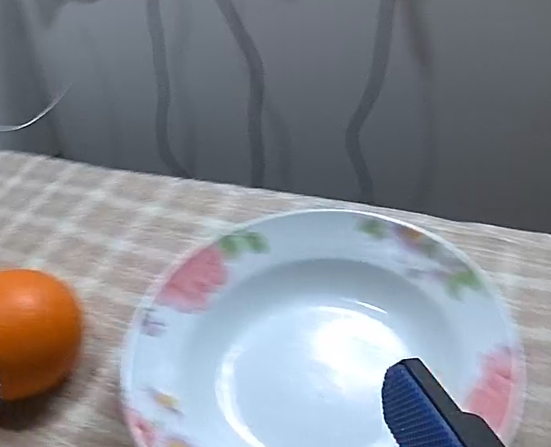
Is it pixel (277, 21) or the floral plate at (174, 278) that's closer to the camera?
1. the floral plate at (174, 278) 2. pixel (277, 21)
1
Compute the depth of pixel (93, 262) in camera coordinates.
1. 29.4 cm 2. 14.8 cm
1
Pixel (481, 27) and pixel (537, 338): which is further from the camera?
1. pixel (537, 338) 2. pixel (481, 27)
2
Assess if pixel (422, 190) is at a larger distance from the camera than pixel (378, 11).
1. No 2. Yes
2
please estimate depth for pixel (338, 43)
1. 21.0 cm 2. 43.6 cm 3. 10.1 cm
2
